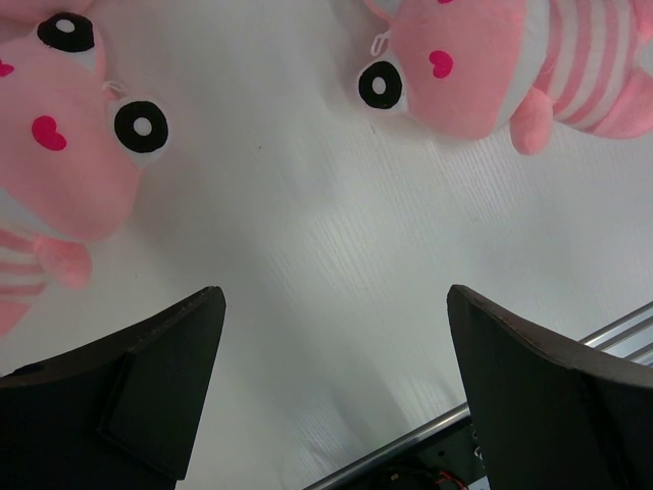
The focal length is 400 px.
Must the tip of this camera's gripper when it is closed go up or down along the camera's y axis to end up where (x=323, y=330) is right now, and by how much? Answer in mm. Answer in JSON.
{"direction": "down", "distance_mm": 54}

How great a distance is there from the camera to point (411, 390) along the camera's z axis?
375mm

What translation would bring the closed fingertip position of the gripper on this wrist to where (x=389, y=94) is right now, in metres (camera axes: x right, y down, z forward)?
(0.036, -0.115, 0.103)

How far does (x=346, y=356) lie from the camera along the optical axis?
354 millimetres

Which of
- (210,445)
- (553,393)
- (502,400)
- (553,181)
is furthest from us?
(210,445)

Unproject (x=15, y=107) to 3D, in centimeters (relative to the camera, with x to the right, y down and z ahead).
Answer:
(-15.4, -6.7, 19.2)

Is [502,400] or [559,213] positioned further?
[559,213]

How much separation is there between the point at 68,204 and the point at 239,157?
0.118 metres

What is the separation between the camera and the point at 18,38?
8.40 inches

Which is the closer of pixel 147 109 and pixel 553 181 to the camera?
pixel 147 109

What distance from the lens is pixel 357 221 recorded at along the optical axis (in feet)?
1.055

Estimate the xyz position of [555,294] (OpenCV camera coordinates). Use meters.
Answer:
(0.209, 0.045, 0.368)

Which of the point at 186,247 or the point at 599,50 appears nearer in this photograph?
the point at 599,50

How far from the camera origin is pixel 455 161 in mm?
319

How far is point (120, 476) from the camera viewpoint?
0.081 meters

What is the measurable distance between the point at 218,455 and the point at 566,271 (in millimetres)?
362

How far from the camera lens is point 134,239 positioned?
30.0 centimetres

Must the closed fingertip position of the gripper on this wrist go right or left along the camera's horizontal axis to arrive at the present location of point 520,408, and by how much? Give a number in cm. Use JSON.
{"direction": "right", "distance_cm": 4.2}

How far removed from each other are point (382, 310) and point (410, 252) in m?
0.057

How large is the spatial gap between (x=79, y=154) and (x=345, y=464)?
0.351 m

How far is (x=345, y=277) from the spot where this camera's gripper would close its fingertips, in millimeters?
185

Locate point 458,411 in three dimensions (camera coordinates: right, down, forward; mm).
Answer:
(125, 164, 390)

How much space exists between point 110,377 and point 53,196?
6.90 inches

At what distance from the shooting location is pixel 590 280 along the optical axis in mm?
370

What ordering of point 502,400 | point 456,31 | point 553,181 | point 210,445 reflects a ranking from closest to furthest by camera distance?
point 502,400, point 456,31, point 553,181, point 210,445

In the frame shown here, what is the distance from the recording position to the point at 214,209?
303mm

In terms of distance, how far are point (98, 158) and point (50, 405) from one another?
19.0 cm
